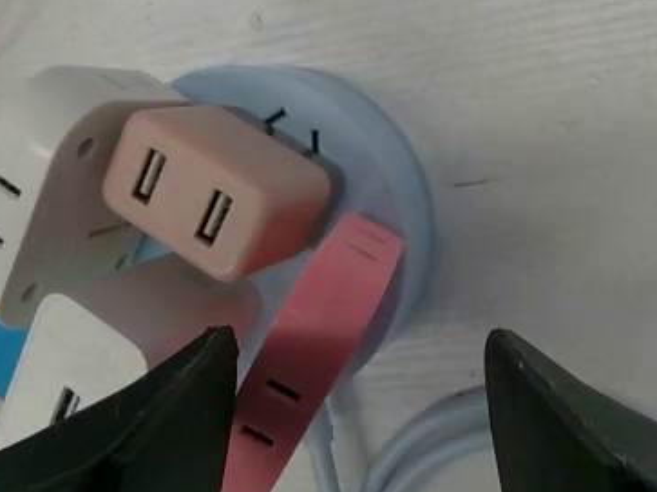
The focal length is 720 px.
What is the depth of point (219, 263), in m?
0.154
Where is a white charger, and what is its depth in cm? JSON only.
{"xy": [40, 232], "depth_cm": 15.8}
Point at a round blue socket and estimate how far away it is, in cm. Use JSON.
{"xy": [314, 107], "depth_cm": 18.9}
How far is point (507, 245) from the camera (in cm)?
20.7
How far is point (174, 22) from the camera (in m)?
0.226
